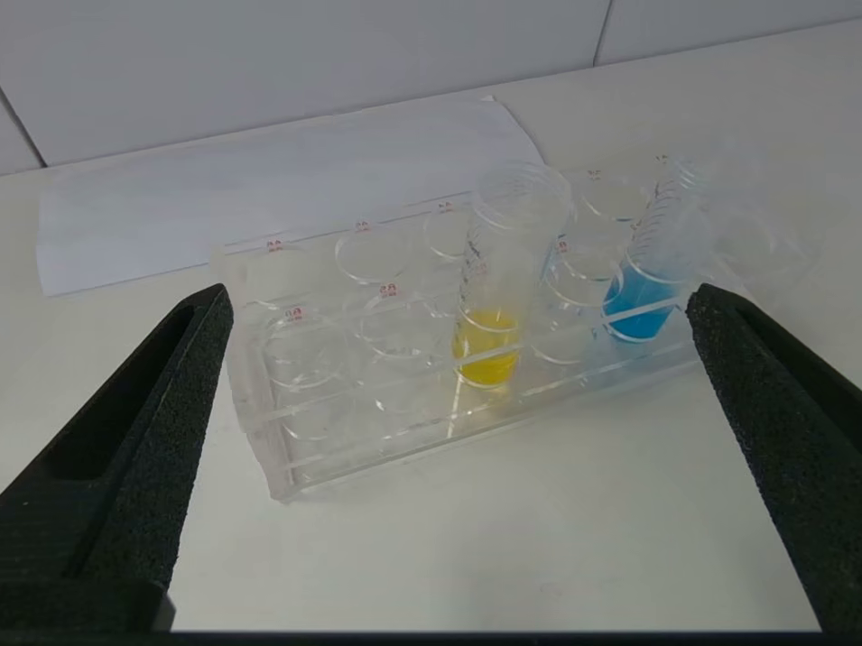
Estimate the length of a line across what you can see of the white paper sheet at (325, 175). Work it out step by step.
Physical span ≈ 30.3 cm
Endpoints: (38, 238), (525, 133)
Span in pixels = √((525 − 38)² + (238 − 133)²) = 498 px
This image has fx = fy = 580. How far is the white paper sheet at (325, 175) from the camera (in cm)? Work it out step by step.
Depth = focal length × physical span / span in pixels = 580 × 30.3 / 498 = 35.3 cm
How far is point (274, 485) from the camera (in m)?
0.249
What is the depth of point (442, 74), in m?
0.418
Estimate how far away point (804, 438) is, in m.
0.084
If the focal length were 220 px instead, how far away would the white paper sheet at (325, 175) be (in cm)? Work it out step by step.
Depth = focal length × physical span / span in pixels = 220 × 30.3 / 498 = 13.4 cm
